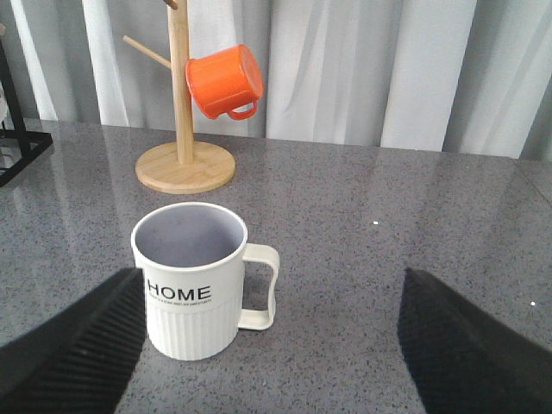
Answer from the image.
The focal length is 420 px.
Question: Figure out the depth difference between point (52, 130) and the closer point (360, 250)
Tell me briefly.
Answer: 0.208 meters, approximately.

Question: Figure out the depth difference between point (344, 280) and the closer point (526, 352)
Tell me briefly.
Answer: 0.350 meters, approximately.

Question: Figure out the depth difference between point (491, 174) and the closer point (170, 329)
Tell me briefly.
Answer: 0.308 meters, approximately.

